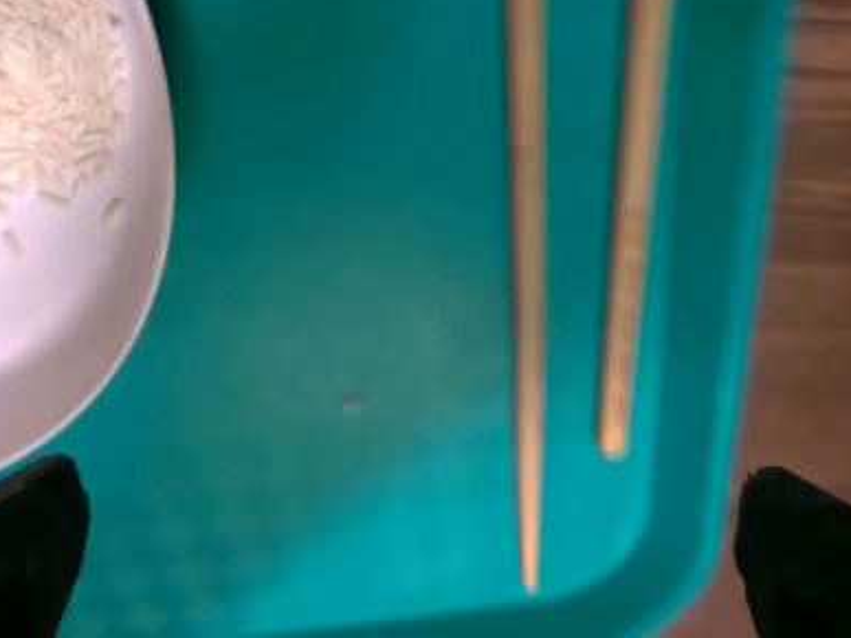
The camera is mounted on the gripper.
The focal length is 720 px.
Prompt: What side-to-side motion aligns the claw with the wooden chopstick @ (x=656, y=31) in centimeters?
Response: right by 5.0 centimetres

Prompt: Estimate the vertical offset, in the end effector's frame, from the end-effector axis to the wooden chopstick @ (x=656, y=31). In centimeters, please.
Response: up by 4.7 centimetres

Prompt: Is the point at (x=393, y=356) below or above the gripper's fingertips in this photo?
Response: above

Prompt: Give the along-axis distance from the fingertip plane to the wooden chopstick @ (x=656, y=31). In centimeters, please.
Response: 8.0 centimetres

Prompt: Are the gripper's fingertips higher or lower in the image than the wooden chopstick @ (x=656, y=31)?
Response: lower

